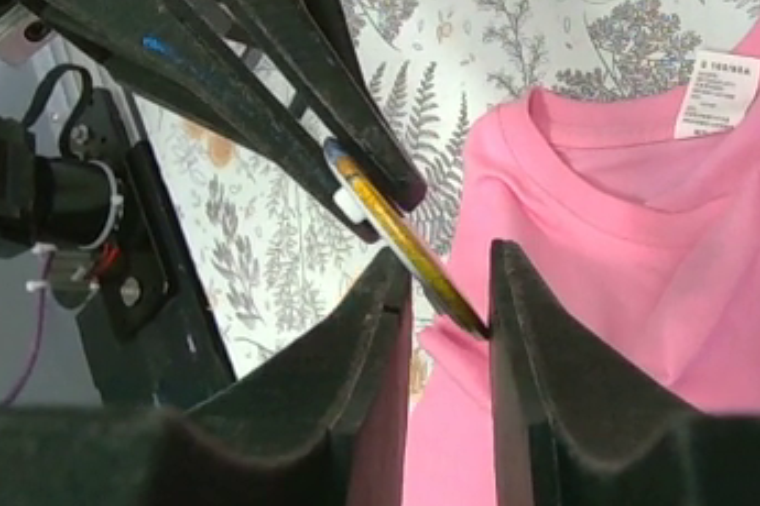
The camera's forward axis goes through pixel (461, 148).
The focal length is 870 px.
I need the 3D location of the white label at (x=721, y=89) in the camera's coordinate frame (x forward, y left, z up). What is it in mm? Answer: (373, -112, 26)
